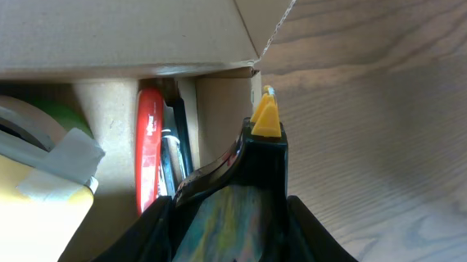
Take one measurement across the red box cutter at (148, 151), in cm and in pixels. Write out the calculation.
Actual span ≈ 1.6 cm
Opposite edges: (136, 150), (160, 152)
Apparent span = √((160 − 136)² + (152 − 150)²) = 24 px
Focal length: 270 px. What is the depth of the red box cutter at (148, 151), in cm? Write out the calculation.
Distance = focal length × actual span ÷ apparent span = 270 × 1.6 ÷ 24 = 18.0 cm
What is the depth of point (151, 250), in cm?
6.7
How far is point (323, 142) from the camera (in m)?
0.251
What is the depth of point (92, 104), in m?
0.182
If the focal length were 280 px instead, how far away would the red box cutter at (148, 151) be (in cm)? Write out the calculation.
Distance = focal length × actual span ÷ apparent span = 280 × 1.6 ÷ 24 = 18.7 cm
